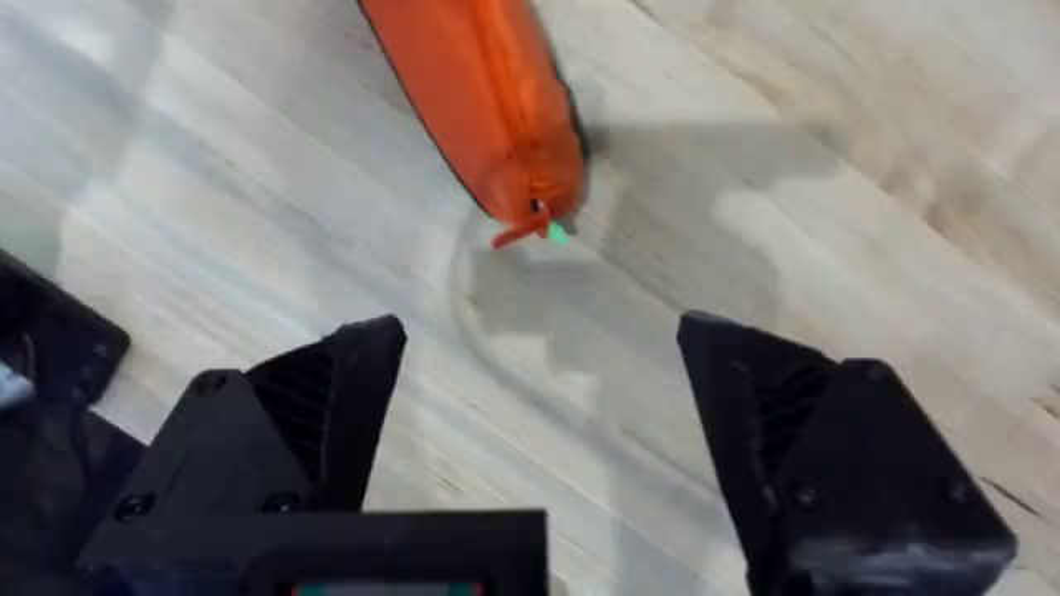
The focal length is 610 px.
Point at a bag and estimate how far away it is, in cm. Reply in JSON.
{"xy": [472, 83], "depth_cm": 29.7}
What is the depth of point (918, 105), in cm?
36.0
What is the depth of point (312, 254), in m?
0.41
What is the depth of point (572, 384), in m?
0.41
